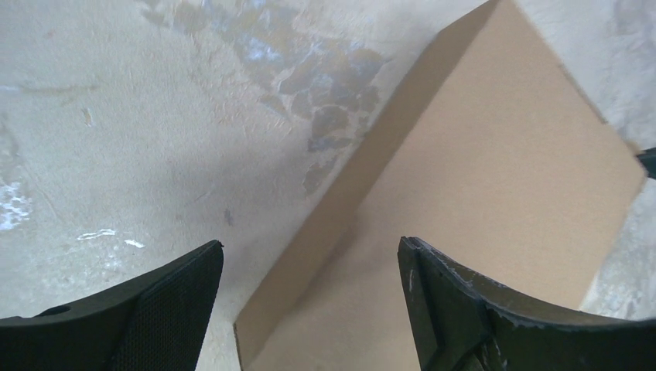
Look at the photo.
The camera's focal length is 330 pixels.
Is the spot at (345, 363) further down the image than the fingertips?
yes
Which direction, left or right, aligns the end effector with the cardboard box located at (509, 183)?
right
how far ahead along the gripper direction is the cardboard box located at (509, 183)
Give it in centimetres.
approximately 5.8 centimetres
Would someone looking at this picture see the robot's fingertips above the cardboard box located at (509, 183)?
no
